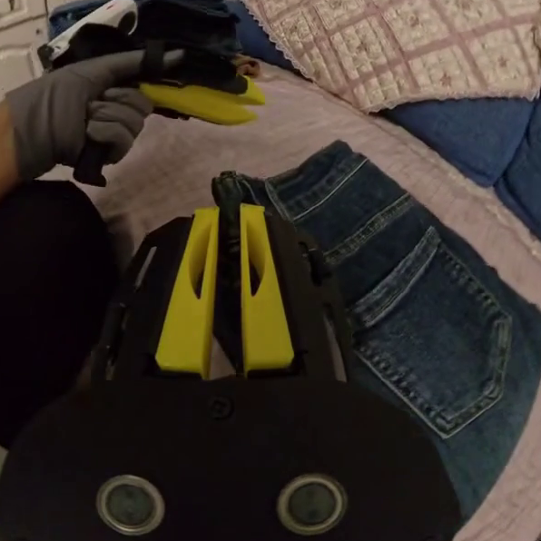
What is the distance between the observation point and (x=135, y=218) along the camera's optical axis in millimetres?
373

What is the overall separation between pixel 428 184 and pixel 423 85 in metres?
0.317

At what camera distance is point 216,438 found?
4.8 cm

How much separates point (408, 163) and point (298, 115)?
333mm

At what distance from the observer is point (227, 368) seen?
0.968ft

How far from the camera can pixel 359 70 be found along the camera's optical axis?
0.637m

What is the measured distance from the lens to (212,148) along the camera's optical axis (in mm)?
487

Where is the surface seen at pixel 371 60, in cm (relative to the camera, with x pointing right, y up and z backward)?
(35.4, 63.8, -59.4)

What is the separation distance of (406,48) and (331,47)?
10.56 inches

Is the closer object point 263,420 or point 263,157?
point 263,420

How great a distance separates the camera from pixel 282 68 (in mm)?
855

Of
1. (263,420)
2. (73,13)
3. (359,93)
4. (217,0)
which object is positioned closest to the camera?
(263,420)

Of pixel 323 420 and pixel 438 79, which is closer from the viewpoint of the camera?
pixel 323 420

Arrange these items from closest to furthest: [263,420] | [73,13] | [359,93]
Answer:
[263,420] → [73,13] → [359,93]

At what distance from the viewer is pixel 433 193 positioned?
0.537m

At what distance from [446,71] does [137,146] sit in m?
0.876

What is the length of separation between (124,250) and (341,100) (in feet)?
2.778

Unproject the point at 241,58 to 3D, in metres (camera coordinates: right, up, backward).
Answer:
(-0.089, 0.789, -0.730)

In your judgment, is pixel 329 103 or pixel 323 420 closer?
pixel 323 420

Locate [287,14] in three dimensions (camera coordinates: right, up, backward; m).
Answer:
(0.106, 0.989, -0.668)

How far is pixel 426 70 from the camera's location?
1.695ft

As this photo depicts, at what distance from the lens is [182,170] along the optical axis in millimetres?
441

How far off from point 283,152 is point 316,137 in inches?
4.99
